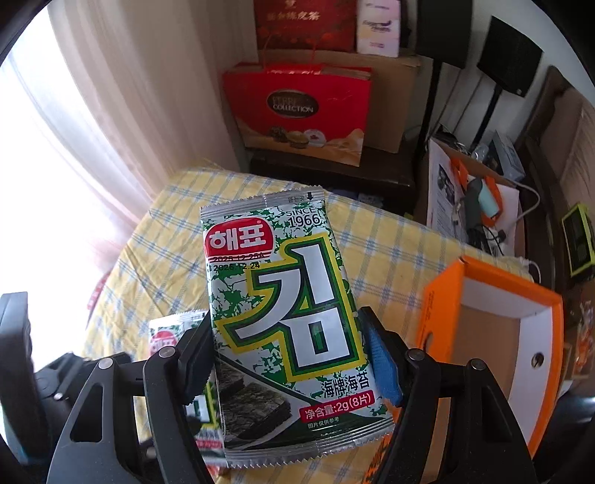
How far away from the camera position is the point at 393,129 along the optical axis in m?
0.472

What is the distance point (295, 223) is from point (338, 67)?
1.396 ft

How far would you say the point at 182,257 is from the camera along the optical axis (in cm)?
25.1

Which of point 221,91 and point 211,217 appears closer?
point 211,217

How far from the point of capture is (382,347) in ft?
0.256

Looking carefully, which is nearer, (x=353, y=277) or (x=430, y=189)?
(x=353, y=277)

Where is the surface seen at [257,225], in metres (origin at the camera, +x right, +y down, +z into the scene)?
(-0.018, -0.012, 0.123)

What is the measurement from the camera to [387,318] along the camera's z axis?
20.0 centimetres

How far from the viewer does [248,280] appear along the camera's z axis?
10.7cm

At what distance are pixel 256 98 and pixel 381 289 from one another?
18.20 inches

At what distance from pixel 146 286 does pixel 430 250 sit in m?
0.337

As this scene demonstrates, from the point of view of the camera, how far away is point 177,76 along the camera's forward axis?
0.262 meters

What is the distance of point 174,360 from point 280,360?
0.043 metres

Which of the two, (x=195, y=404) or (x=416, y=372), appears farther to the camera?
(x=195, y=404)

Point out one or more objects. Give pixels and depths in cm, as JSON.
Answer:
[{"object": "seaweed snack packet", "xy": [286, 317], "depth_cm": 9.8}]

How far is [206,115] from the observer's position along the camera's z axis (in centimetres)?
36.0

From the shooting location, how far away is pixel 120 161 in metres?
0.254

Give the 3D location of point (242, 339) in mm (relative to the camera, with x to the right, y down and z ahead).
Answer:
(-21, 40, 92)
